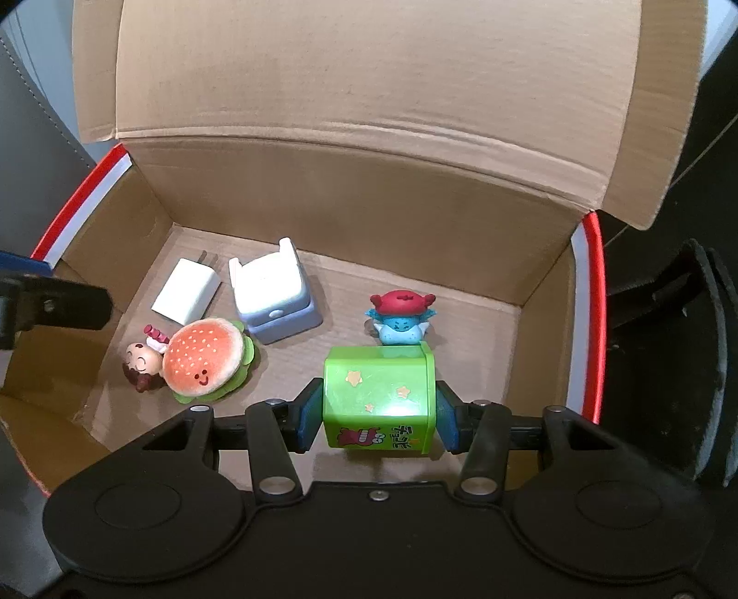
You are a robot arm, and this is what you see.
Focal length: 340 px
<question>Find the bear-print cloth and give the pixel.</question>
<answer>There isn't a bear-print cloth in this view.</answer>
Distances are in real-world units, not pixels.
<question>How much distance lies between the spot at (593, 170) and the spot at (267, 295), point to point? Use a full sentence.</question>
<answer>Between the spot at (593, 170) and the spot at (267, 295), the distance is 18.4 centimeters.</answer>
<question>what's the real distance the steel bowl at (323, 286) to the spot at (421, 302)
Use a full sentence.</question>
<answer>There isn't a steel bowl in this view.</answer>
<question>Point to the box lid.</question>
<answer>(369, 83)</answer>
<question>Which is further off, the green container at (380, 396) or the spot at (174, 306)? Use a full sentence.</question>
<answer>For the green container at (380, 396) versus the spot at (174, 306), the deeper object is the spot at (174, 306).</answer>
